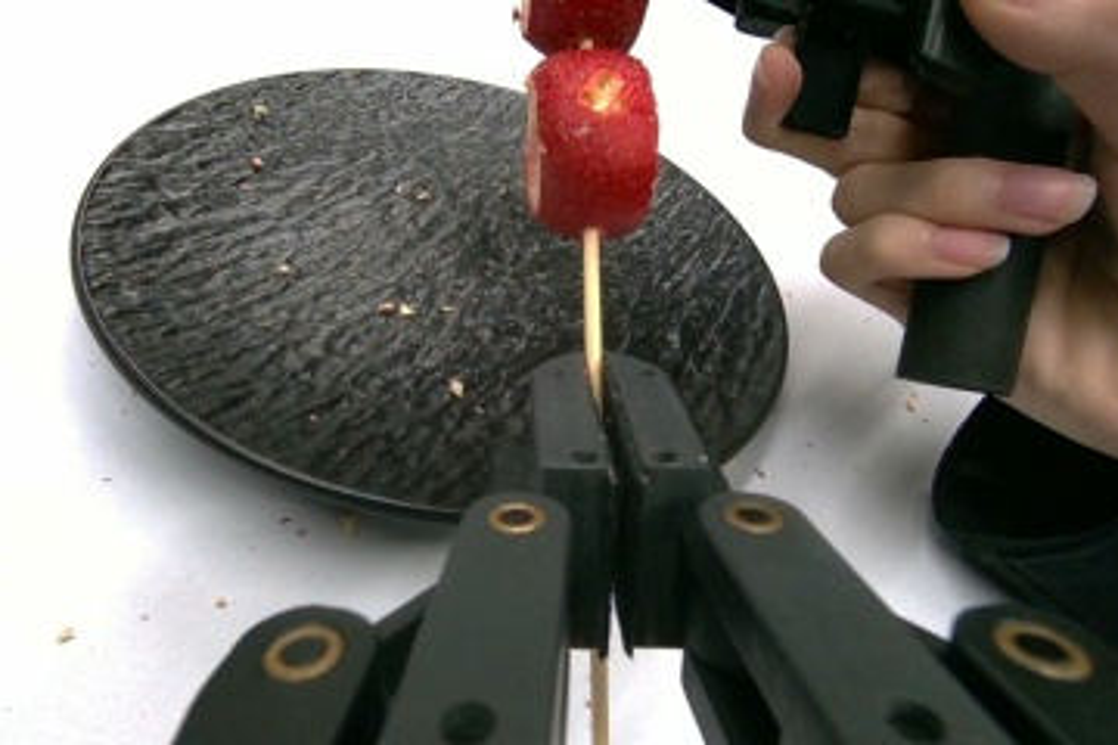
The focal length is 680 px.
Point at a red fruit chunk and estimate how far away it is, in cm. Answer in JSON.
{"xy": [591, 119], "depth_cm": 9.3}
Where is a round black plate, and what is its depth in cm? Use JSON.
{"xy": [243, 256], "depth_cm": 19.1}
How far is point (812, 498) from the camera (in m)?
0.19
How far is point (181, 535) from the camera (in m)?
0.14
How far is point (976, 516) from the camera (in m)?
0.19
